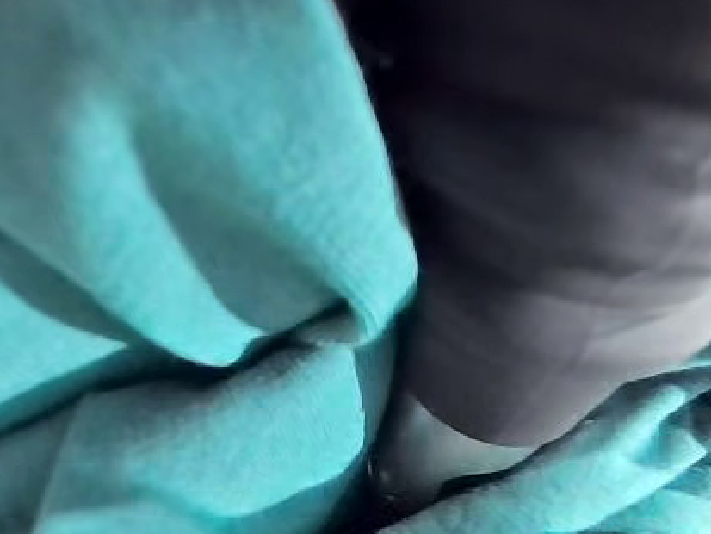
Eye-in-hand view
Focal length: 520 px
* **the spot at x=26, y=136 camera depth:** 0.08 m
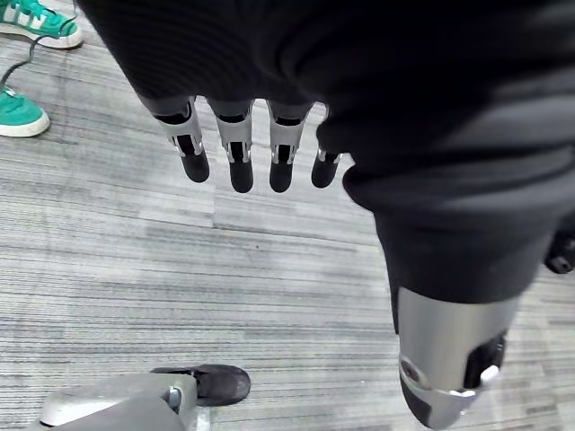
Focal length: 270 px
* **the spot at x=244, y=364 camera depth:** 0.54 m
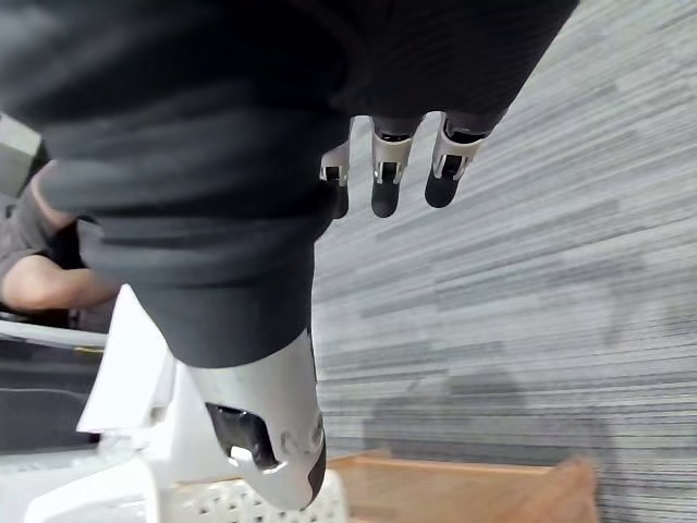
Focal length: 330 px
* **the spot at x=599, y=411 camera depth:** 0.48 m
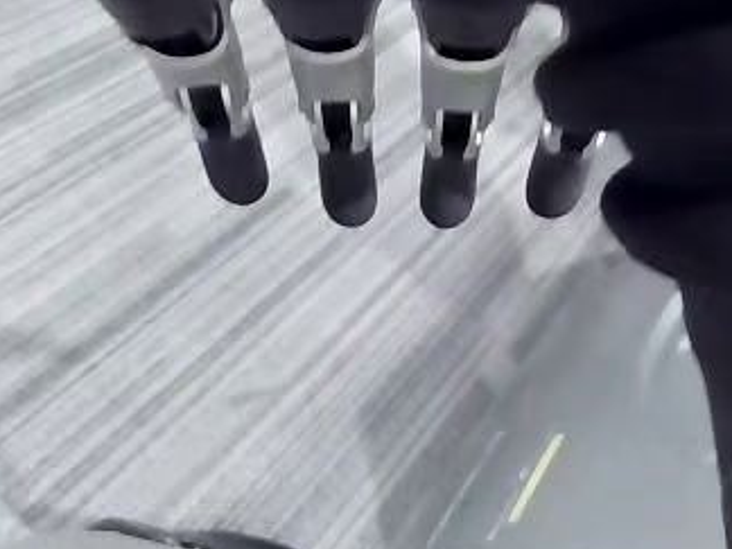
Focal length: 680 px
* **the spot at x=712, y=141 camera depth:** 0.06 m
